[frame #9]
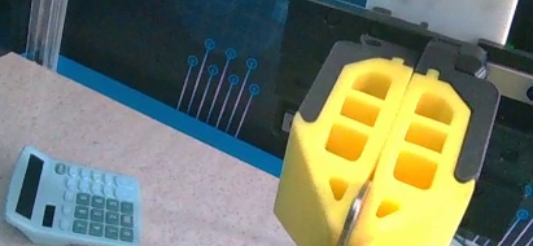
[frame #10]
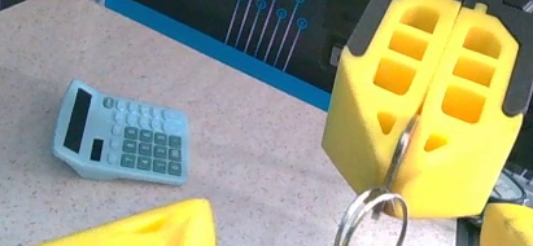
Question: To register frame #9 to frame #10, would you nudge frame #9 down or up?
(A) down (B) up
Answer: B

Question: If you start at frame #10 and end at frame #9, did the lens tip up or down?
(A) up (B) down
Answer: A

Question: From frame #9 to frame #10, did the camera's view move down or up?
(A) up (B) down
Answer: B

